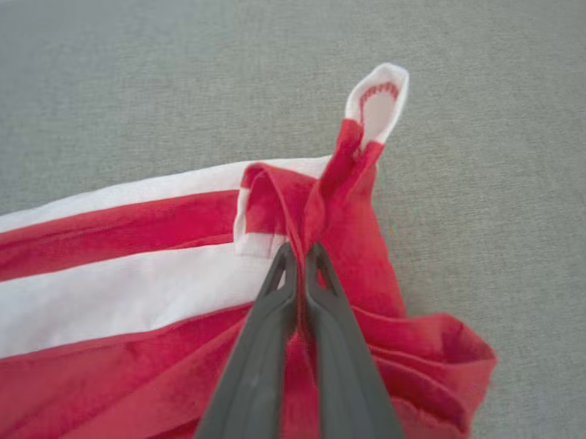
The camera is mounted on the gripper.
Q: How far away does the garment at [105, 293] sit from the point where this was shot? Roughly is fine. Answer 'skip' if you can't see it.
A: Around 15 cm
